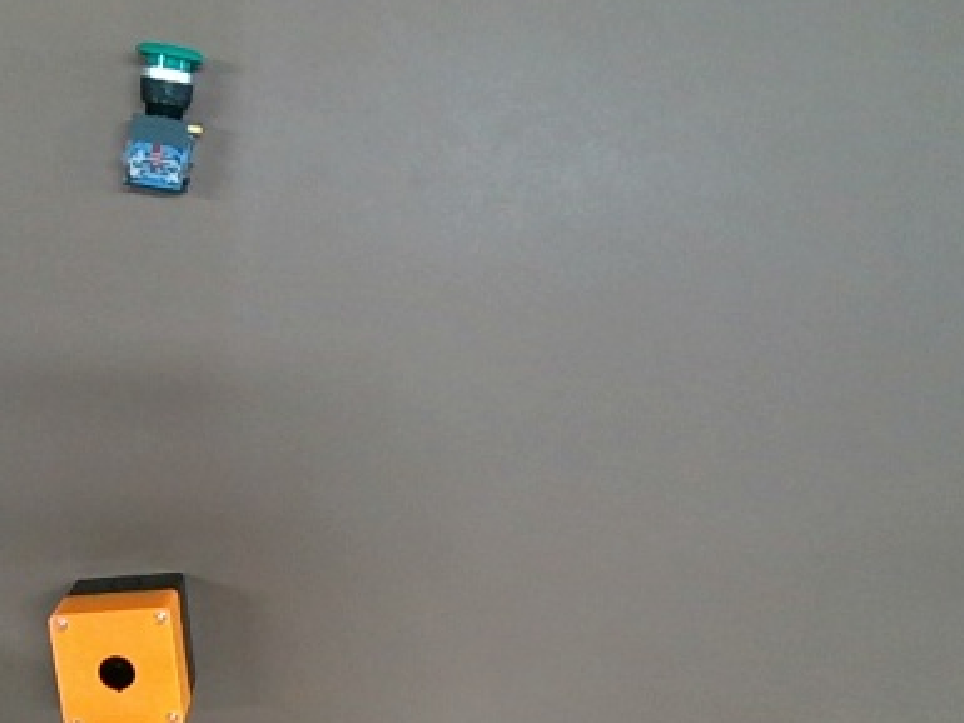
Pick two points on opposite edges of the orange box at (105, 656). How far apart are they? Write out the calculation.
True size ~ 7.9 cm
Endpoints: (55, 662), (189, 648)
Size in the image = sqrt((189 - 55)**2 + (662 - 648)**2) = 135 px
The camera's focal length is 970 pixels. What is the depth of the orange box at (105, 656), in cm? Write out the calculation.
Distance from the camera = focal length * true size / size in the image = 970 * 7.9 / 135 = 56.8 cm
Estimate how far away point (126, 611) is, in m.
0.567
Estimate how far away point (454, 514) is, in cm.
62.3
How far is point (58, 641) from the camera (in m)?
0.571
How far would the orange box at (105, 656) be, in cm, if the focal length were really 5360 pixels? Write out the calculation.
Distance from the camera = focal length * true size / size in the image = 5360 * 7.9 / 135 = 313.7 cm
